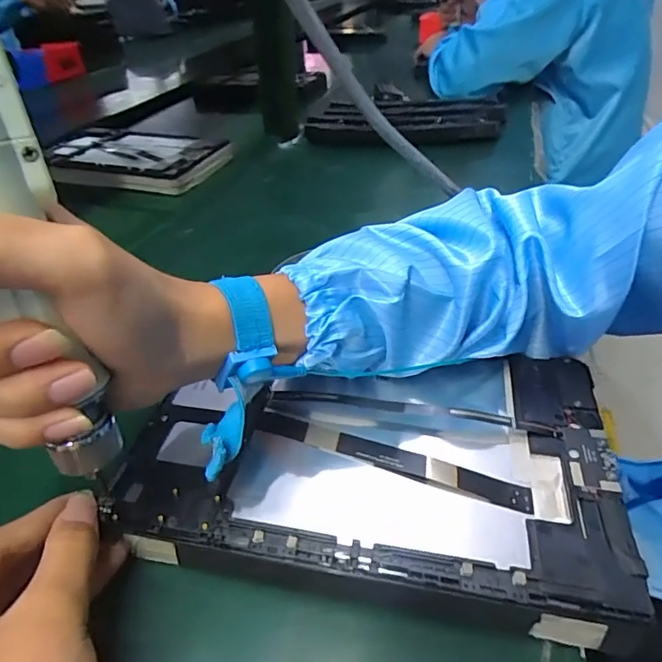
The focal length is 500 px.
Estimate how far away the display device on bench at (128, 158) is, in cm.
69.7
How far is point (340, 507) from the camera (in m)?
0.248
